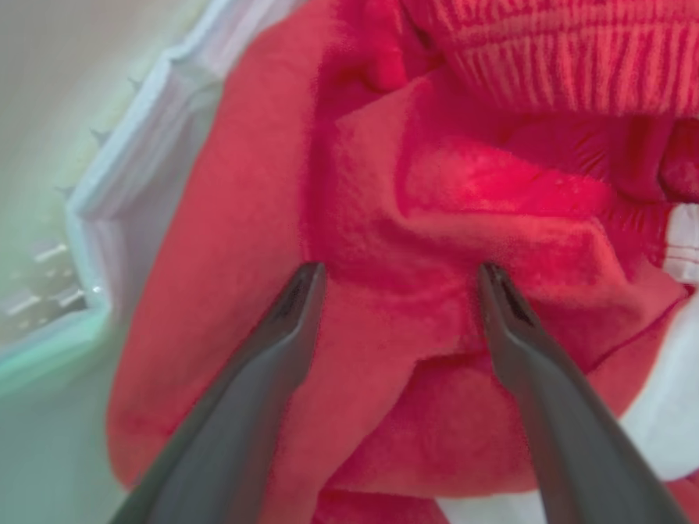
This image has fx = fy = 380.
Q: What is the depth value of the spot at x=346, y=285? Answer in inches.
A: About 4.0 in.
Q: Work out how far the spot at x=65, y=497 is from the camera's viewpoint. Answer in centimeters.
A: Looks like 9.3 cm.
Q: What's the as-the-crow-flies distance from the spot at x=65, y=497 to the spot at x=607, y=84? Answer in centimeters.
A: ~14.8 cm
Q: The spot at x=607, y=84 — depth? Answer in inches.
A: I'd say 2.6 in.
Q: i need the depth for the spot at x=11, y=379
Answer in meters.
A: About 0.079 m from the camera.
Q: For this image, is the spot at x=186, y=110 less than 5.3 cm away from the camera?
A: no
